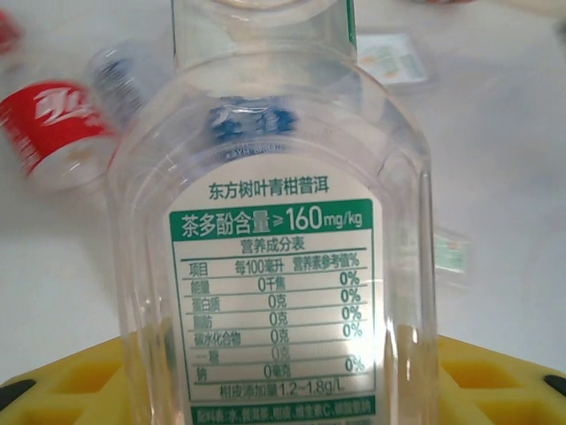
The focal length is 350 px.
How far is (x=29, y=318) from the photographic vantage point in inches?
8.89

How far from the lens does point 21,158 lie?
0.691 ft

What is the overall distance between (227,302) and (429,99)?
45.6cm

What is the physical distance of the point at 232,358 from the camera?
0.05 m

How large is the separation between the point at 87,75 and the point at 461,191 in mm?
400

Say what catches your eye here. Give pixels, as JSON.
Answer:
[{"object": "clear bottle", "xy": [275, 265]}]

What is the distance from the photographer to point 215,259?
0.174 ft

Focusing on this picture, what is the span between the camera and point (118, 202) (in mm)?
254

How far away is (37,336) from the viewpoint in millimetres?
224

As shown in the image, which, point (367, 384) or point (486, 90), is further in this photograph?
point (486, 90)

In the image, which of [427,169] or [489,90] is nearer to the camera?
[427,169]

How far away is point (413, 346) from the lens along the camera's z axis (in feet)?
0.25

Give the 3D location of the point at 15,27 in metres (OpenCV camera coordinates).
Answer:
(-0.218, -0.151, 0.281)

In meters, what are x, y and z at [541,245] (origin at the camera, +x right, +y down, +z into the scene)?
(0.319, 0.042, 0.426)

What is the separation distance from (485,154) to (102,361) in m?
0.49

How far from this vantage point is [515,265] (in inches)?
15.67

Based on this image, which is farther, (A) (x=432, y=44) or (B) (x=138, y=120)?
(A) (x=432, y=44)

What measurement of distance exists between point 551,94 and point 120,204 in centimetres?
64.3
